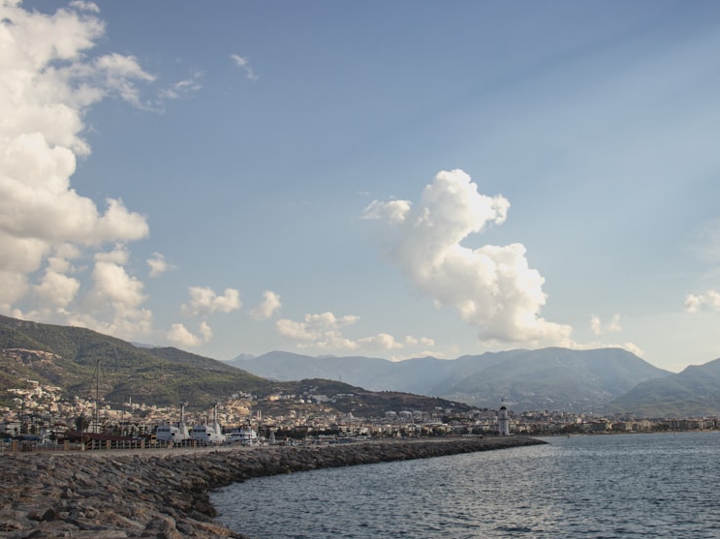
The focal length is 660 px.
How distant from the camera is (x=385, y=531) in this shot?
1180 inches

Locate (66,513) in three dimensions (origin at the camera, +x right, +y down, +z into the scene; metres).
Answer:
(-10.18, 8.50, 22.96)

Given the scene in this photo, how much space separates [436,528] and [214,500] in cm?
1908

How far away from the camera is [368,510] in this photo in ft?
124

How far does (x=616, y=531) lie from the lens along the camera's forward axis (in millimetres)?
28812

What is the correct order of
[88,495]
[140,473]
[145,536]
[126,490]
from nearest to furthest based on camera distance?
[145,536]
[88,495]
[126,490]
[140,473]

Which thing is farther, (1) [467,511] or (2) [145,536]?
(1) [467,511]

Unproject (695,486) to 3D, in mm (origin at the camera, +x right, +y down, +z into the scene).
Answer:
(24785, 16080, 47659)

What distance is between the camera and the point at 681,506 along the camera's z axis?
119ft

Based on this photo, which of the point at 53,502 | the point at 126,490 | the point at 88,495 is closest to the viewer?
the point at 53,502

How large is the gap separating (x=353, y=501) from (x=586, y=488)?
1858cm

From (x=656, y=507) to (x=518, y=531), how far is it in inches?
464

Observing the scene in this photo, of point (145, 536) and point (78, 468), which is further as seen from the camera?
point (78, 468)

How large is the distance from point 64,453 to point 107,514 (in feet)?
138

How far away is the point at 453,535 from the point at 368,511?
972 cm

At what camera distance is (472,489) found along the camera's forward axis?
162 feet

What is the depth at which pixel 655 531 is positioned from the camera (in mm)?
28520

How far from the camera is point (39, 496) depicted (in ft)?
93.4

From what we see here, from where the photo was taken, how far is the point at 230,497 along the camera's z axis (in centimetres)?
4581

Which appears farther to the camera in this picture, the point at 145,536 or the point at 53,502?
the point at 53,502

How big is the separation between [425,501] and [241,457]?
125ft

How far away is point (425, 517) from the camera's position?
113 ft

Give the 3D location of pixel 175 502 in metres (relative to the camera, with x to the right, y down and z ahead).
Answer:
(-10.49, 13.37, 37.60)
